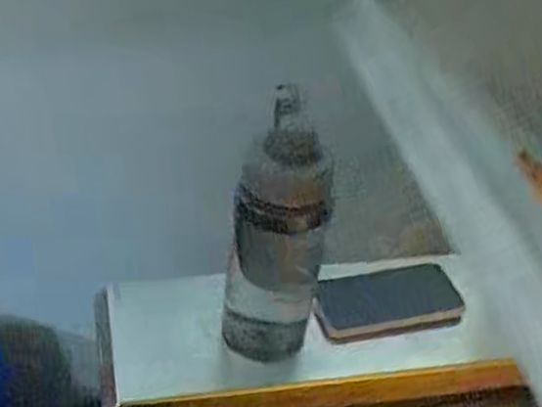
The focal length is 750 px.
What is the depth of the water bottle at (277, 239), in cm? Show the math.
Opposite edges: (294, 84), (237, 353)
Physical size ≈ 25.7 cm
Size in pixels = √((294 - 237)² + (353 - 84)²) = 275 px
Distance = focal length · physical size / size in pixels = 750 · 25.7 / 275 = 70.1 cm
